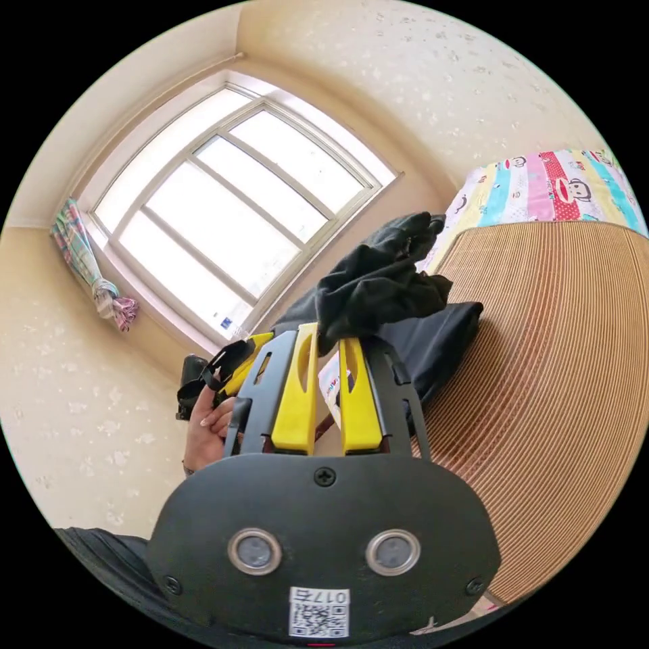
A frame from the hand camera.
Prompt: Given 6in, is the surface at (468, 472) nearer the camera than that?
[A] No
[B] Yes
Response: [A] No

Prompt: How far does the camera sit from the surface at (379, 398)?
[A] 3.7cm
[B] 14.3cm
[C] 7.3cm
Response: [C] 7.3cm

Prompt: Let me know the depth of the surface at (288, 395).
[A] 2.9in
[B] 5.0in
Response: [A] 2.9in

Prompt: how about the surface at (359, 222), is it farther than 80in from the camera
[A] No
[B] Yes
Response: [A] No

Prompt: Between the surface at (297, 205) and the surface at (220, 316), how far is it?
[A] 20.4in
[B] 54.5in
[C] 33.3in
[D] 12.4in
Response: [C] 33.3in

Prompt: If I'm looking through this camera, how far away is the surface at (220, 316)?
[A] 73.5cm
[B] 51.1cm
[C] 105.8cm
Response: [C] 105.8cm

